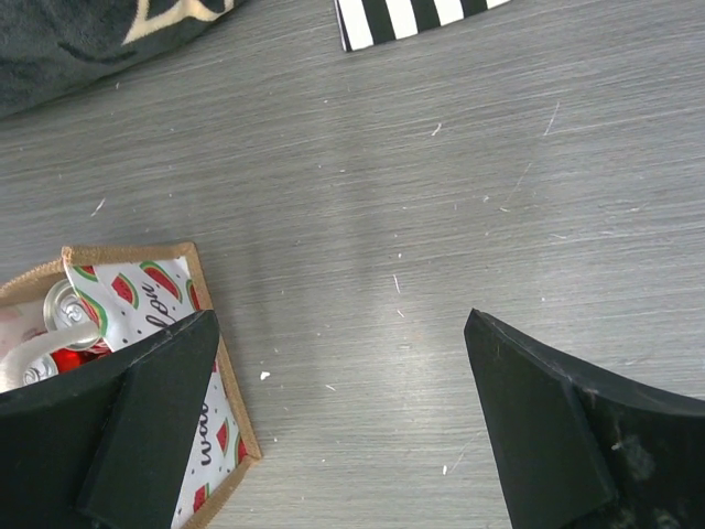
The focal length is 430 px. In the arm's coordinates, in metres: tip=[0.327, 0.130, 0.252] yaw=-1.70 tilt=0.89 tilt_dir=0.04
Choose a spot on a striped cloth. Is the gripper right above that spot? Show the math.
Striped cloth: at (370, 22)
Spot straight below the gripper: (399, 290)
Gap right in the image ≈ -0.022 m
Gap up in the image ≈ 0.228 m
Image right, in the arm's axes = (cos(yaw), sin(yaw)) = (cos(-1.70), sin(-1.70)) = (-0.129, -0.992)
Image up, in the arm's axes = (-sin(yaw), cos(yaw)) = (0.992, -0.129)
Move = gap right * image right + gap up * image up = -0.022 * (-0.129, -0.992) + 0.228 * (0.992, -0.129) = (0.229, -0.008) m
New position = tip + move = (0.327, 0.130) + (0.229, -0.008) = (0.556, 0.122) m
Distance to move = sqrt(0.229^2 + (-0.008)^2) = 0.229 m
Lined up (within 0.02 m)? 0.229 >= 0.02, so no
